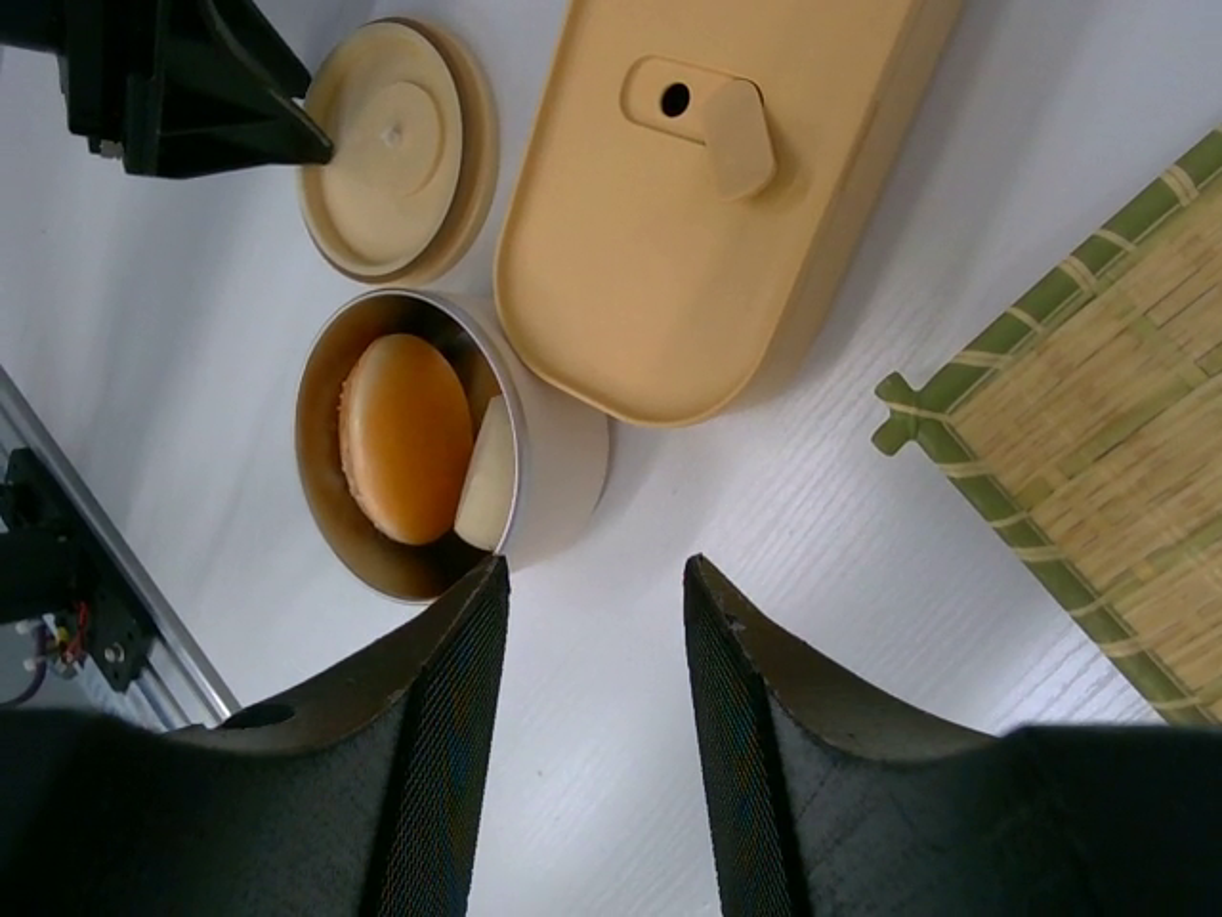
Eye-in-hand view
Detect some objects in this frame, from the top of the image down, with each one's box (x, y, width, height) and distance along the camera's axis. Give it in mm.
beige plastic box: [496, 0, 464, 426]; 216 mm
beige round lid: [300, 19, 198, 264]; 323 mm
green bamboo mat: [874, 128, 348, 596]; 206 mm
orange bread bun: [340, 334, 134, 212]; 288 mm

